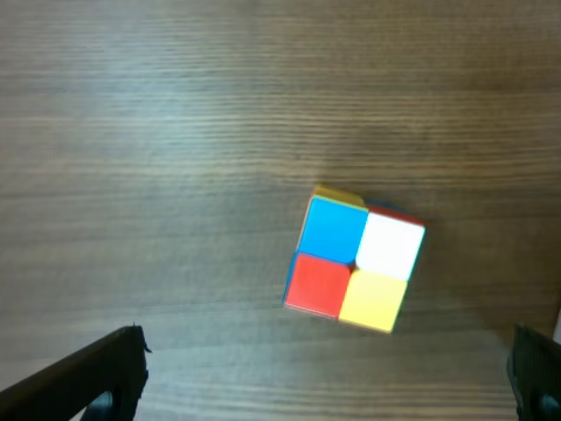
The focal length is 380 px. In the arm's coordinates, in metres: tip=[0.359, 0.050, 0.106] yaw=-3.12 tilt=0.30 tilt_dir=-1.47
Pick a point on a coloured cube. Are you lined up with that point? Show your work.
Coloured cube: at (360, 237)
Going straight down, the gripper lands at: (330, 268)
Offset right in the image ≈ 0.012 m
Offset up in the image ≈ 0.014 m
Image right, in the arm's axes = (cos(yaw), sin(yaw)) = (cos(-3.12), sin(-3.12)) = (-1.000, -0.022)
Image up, in the arm's axes = (-sin(yaw), cos(yaw)) = (0.022, -1.000)
Move = offset right × image right + offset up × image up = 0.012 × (-1.000, -0.022) + 0.014 × (0.022, -1.000) = (-0.012, -0.014) m
Target = tip + move = (0.359, 0.050) + (-0.012, -0.014) = (0.347, 0.036) m
Length of the move = √((-0.012)² + (-0.014)²) = 0.018 m
Lined up (within 0.02 m)? 0.018 < 0.02, so yes
